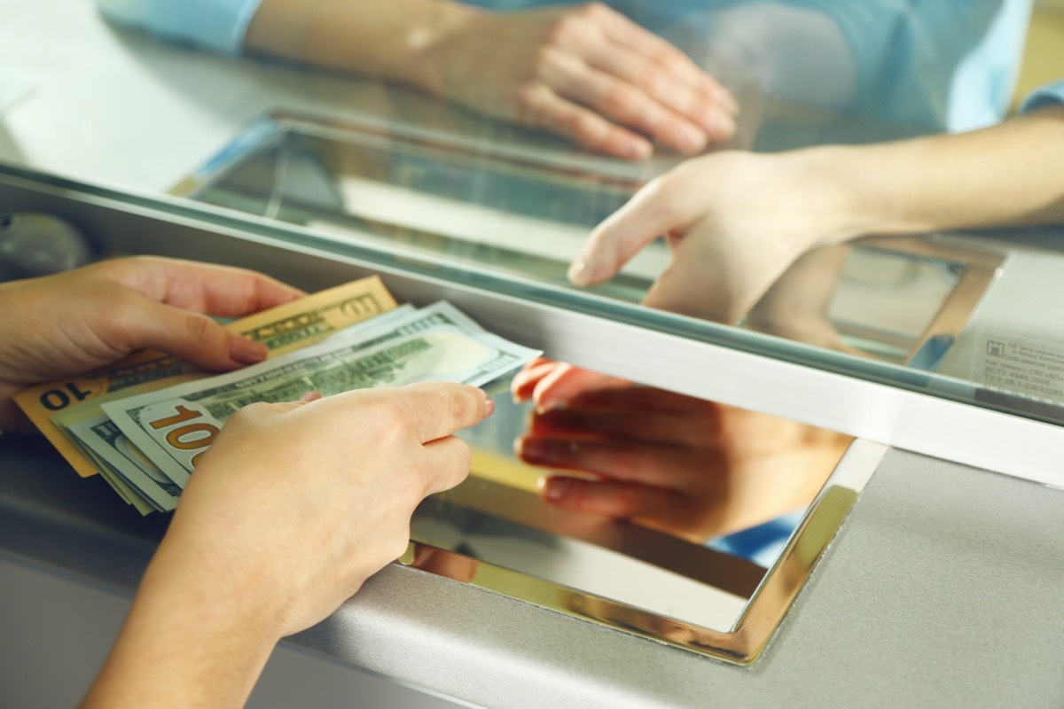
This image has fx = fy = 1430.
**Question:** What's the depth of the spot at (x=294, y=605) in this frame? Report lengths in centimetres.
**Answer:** About 38.0 cm.

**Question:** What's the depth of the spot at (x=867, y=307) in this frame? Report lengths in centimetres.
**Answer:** About 46.2 cm.

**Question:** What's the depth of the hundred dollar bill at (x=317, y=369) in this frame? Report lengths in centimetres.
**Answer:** About 47.4 cm.

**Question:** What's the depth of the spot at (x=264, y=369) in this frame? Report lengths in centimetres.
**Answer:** About 47.1 cm.

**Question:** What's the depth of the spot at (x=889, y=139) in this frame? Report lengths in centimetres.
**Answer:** About 43.0 cm.

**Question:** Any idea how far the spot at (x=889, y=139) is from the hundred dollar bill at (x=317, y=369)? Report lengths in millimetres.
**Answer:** About 196 mm.

